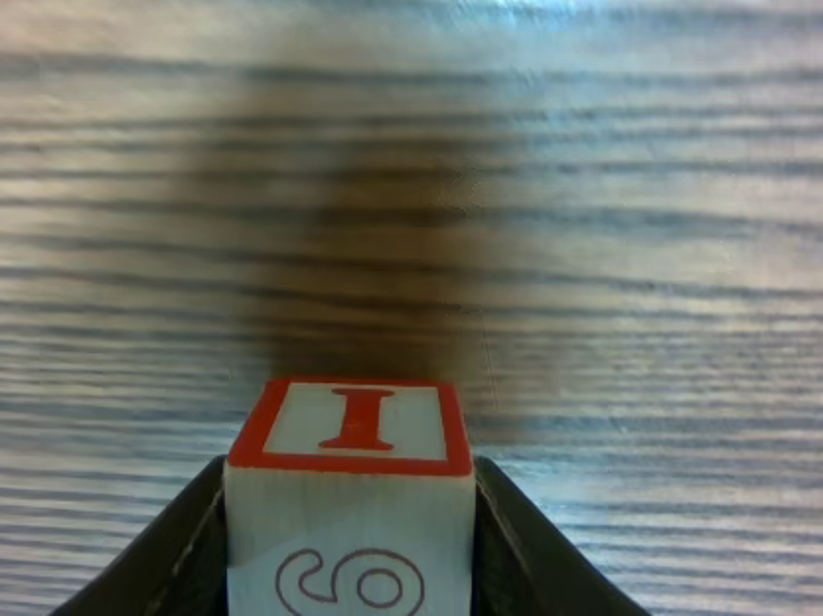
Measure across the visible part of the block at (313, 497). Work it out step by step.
Real span: about 3.0 cm
Edge pixels: (225, 497), (474, 497)
Span in pixels = 474 - 225 = 249 px
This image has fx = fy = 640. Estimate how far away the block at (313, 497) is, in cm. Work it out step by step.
Depth = focal length * real span / span in pixels = 640 * 3.0 / 249 = 7.7 cm
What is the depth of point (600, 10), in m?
0.096
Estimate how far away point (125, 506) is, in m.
0.118
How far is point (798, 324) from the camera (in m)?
0.102
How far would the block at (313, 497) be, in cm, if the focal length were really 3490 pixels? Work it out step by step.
Depth = focal length * real span / span in pixels = 3490 * 3.0 / 249 = 42.0 cm
